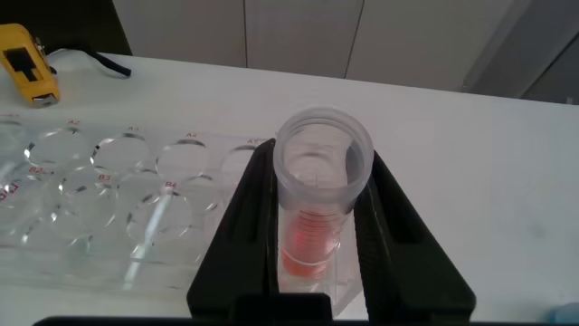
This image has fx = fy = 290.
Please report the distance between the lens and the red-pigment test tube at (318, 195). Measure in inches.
About 3.6 in.

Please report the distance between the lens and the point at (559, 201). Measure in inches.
About 9.3 in.

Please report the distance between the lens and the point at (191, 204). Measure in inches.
About 5.8 in.

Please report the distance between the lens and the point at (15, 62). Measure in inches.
About 9.9 in.

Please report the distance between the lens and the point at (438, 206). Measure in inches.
About 8.9 in.

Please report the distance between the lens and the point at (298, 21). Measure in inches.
About 39.3 in.

